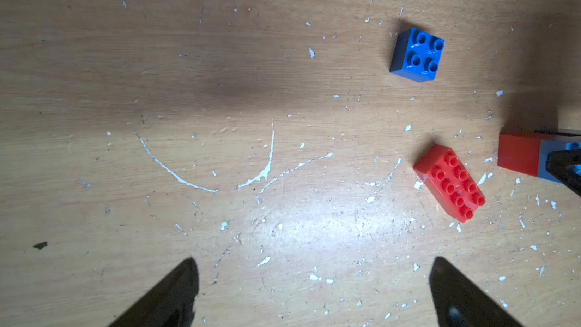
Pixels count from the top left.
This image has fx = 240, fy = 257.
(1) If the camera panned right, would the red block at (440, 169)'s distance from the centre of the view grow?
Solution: no
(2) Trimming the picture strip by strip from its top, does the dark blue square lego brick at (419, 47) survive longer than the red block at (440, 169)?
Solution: no
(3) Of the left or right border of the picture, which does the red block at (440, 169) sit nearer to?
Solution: right
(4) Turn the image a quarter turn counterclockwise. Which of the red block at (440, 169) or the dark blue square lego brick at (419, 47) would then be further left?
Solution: the dark blue square lego brick
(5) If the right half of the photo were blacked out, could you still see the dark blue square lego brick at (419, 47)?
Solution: no
